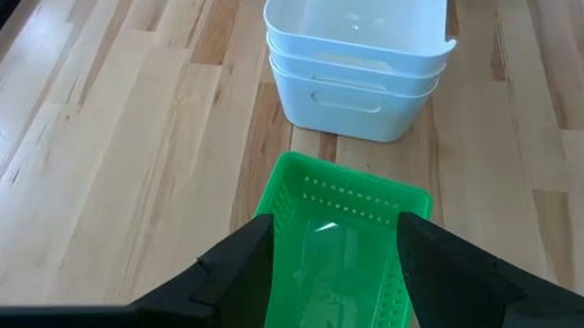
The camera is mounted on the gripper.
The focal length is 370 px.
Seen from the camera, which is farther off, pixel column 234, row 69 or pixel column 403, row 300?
pixel column 234, row 69
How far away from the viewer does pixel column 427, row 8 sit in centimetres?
Estimated at 39.1cm.
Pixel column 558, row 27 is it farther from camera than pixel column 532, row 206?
yes
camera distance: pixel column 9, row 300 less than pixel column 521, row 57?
yes
